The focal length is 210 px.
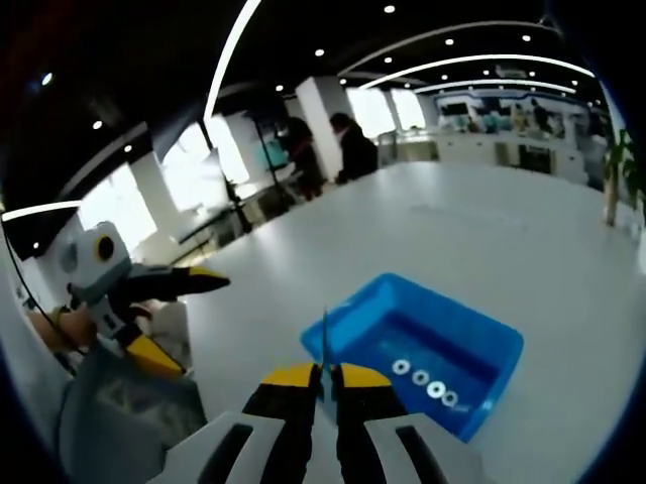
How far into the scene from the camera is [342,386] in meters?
0.077

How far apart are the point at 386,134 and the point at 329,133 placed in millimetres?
2224

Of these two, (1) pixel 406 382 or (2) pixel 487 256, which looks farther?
(2) pixel 487 256

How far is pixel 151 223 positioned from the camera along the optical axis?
286.5cm

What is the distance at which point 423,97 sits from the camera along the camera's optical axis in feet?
14.409

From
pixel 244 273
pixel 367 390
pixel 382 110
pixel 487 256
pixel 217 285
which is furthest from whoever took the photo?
pixel 382 110

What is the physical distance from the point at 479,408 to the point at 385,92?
6062mm

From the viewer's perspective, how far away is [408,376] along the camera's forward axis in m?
0.173

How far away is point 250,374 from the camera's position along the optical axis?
0.228 metres

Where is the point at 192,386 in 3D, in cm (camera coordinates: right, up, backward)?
(-18.7, -18.0, -21.6)

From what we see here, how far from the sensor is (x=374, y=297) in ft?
0.752

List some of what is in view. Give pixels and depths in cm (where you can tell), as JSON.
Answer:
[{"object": "tweezers", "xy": [325, 343]}, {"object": "washers", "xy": [424, 381], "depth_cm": 16.0}, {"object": "container", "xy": [506, 343]}]

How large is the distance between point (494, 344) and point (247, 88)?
4231mm

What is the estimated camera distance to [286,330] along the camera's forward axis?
0.283 meters

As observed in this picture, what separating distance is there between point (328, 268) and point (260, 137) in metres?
1.730

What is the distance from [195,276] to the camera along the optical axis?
0.198 metres

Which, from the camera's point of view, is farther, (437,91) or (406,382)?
(437,91)

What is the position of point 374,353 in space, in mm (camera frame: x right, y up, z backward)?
(53, -102, -209)
